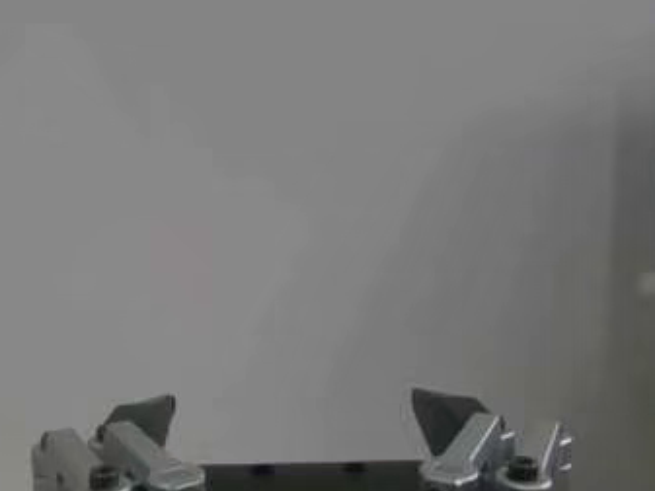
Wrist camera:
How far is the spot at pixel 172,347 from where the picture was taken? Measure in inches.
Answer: 20.8in
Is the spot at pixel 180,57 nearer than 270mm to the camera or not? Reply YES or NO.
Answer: NO
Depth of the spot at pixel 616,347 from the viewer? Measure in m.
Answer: 0.660m
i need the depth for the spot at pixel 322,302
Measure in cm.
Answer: 56.9cm
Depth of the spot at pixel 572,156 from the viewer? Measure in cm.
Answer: 64.2cm
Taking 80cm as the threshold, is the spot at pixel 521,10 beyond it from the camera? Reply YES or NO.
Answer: NO
